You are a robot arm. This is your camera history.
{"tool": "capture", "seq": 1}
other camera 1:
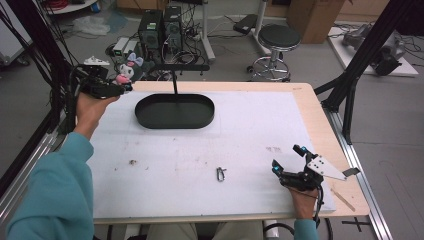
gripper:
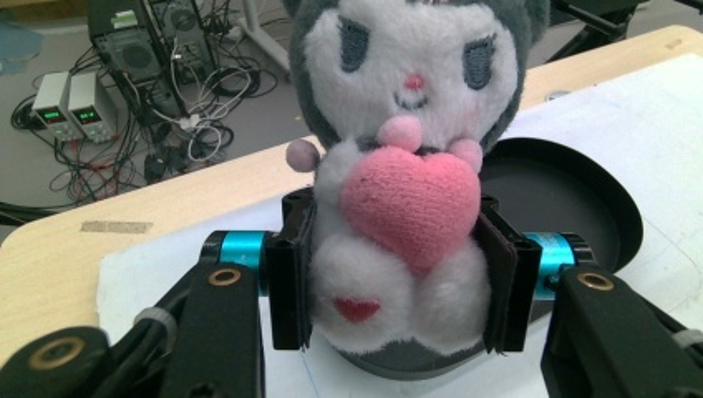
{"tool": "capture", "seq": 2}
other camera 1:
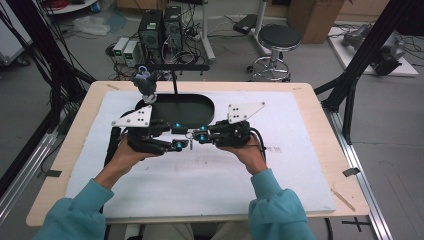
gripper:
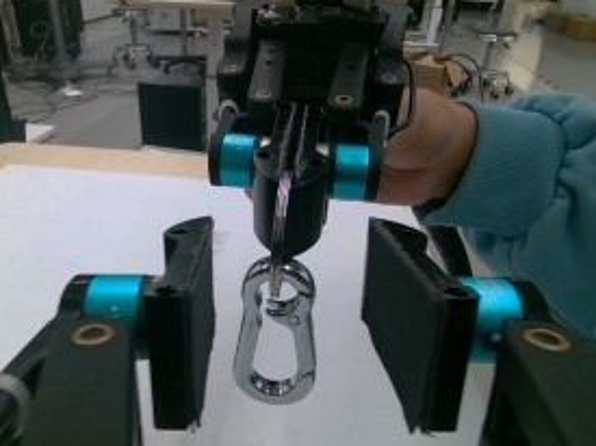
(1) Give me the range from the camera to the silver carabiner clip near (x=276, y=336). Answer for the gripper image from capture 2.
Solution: About 350 mm from the camera.
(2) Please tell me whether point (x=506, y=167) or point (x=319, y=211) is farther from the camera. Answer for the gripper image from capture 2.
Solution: Probably point (x=506, y=167).
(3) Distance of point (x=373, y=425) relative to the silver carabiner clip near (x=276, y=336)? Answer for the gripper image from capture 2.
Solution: That's roughly 93 mm.
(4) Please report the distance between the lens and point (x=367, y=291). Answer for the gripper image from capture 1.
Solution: 74 mm.
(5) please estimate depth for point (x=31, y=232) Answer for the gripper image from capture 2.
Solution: It's about 436 mm away.
